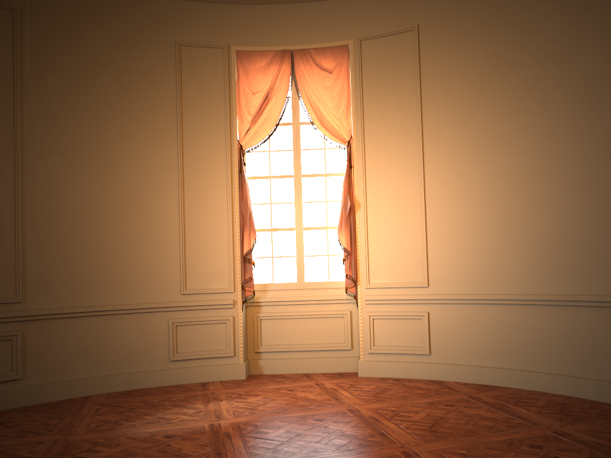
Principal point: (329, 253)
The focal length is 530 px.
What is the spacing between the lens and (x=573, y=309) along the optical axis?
15.3ft

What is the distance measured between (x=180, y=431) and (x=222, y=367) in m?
1.87

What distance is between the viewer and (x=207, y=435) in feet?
12.6

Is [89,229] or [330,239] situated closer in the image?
[89,229]

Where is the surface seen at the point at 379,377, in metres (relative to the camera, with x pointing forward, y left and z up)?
(5.72, -0.53, -1.35)

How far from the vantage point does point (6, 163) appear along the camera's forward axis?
4.94 metres

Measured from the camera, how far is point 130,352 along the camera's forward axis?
555 centimetres

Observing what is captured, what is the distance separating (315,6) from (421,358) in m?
4.13

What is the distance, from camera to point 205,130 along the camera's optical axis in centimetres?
594

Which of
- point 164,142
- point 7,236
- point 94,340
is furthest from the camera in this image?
point 164,142

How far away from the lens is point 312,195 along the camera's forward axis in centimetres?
620

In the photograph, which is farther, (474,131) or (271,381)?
(271,381)

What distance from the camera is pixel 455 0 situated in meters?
5.47

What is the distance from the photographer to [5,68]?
196 inches

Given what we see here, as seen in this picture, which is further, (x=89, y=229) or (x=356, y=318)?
(x=356, y=318)

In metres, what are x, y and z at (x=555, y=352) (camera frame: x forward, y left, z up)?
(4.78, -2.04, -0.89)

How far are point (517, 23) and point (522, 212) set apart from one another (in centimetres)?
180

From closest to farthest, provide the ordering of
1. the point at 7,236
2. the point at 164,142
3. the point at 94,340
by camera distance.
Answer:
the point at 7,236 < the point at 94,340 < the point at 164,142

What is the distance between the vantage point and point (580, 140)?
181 inches

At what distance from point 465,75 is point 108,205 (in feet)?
12.9

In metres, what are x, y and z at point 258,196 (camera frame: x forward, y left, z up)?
(6.22, 0.84, 0.67)

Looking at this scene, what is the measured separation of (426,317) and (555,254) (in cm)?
144

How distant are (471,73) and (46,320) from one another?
4.86m
